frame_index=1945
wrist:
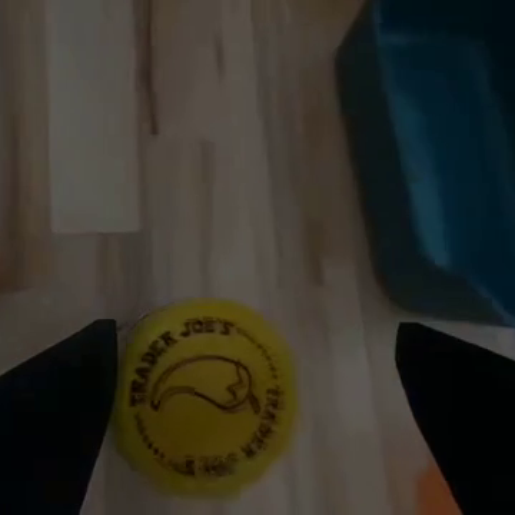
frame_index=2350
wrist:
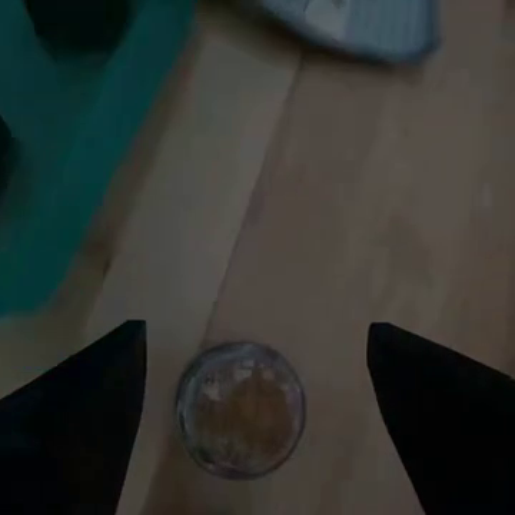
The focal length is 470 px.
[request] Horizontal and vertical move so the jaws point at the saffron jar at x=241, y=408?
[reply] Go 5 millimetres left and 26 millimetres down.
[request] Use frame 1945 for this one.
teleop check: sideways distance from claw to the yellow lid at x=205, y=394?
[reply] Approximately 14 millimetres left.
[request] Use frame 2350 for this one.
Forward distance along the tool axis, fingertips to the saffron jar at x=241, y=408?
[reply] The saffron jar at x=241, y=408 is 9 millimetres ahead.
